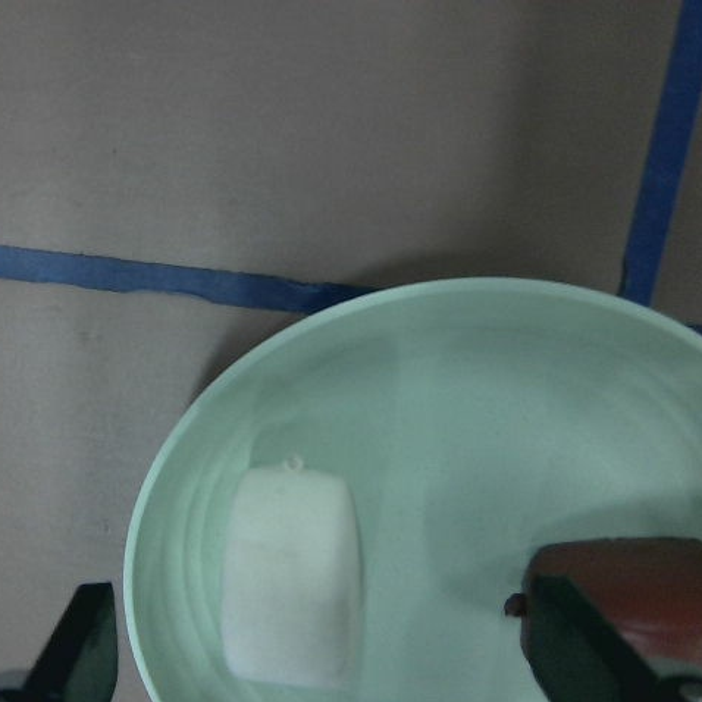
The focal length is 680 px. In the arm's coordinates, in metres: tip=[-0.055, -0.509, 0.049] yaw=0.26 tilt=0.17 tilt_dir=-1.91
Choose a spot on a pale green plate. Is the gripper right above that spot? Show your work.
Pale green plate: pixel (498, 417)
Going straight down, the gripper lands at: (321, 516)
Gap right in the picture ≈ 0.051 m
Gap up in the picture ≈ 0.028 m
Picture right, in the arm's axes = (cos(yaw), sin(yaw)) = (cos(0.26), sin(0.26)) = (0.966, 0.257)
Picture up, in the arm's axes = (-sin(yaw), cos(yaw)) = (-0.257, 0.966)
Move = gap right · picture right + gap up · picture up = 0.051 · (0.966, 0.257) + 0.028 · (-0.257, 0.966) = (0.042, 0.040) m
Goal = tip + move = (-0.055, -0.509) + (0.042, 0.040) = (-0.013, -0.469) m
Length of the move = √(0.042² + 0.040²) = 0.058 m
Lined up (within 0.02 m)? 0.058 ≥ 0.02, so no
